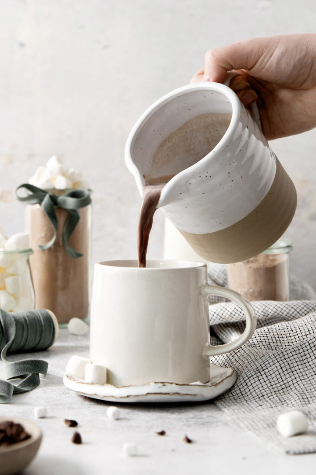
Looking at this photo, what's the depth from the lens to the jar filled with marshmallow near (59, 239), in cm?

83.4 centimetres

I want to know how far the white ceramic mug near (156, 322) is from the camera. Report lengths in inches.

22.6 inches

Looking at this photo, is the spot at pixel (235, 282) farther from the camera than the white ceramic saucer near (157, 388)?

yep

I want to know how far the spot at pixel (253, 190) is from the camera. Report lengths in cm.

60.0 centimetres

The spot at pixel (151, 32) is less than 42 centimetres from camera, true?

nope

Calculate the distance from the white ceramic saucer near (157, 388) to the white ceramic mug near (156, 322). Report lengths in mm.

48 millimetres

